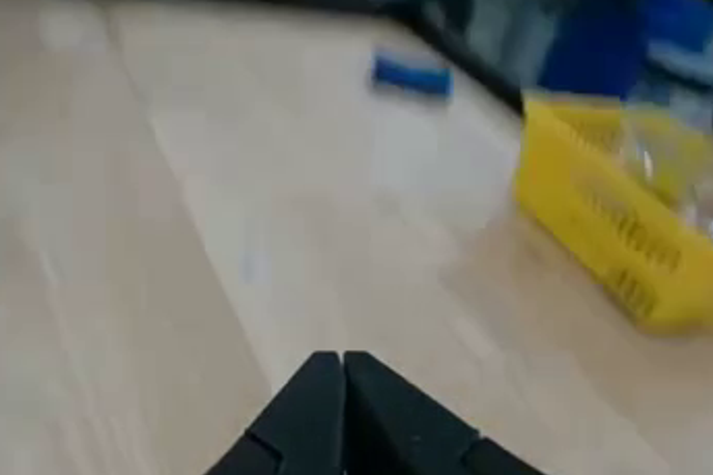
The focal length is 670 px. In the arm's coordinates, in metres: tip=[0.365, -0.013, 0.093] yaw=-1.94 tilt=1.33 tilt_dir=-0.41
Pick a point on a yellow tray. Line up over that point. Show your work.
Yellow tray: pixel (687, 216)
Spot straight below the gripper: below the image
Error right in the image ~ 0.199 m
Error up in the image ~ 0.199 m
Image right, in the arm's axes = (cos(yaw), sin(yaw)) = (cos(-1.94), sin(-1.94)) = (-0.361, -0.933)
Image up, in the arm's axes = (-sin(yaw), cos(yaw)) = (0.933, -0.361)
Move = error right * image right + error up * image up = 0.199 * (-0.361, -0.933) + 0.199 * (0.933, -0.361) = (0.114, -0.258) m
Target = tip + move = (0.365, -0.013) + (0.114, -0.258) = (0.479, -0.271) m
Distance to move = sqrt(0.114**2 + (-0.258)**2) = 0.282 m
Lined up before the move (within 0.02 m)? 0.282 >= 0.02, so no
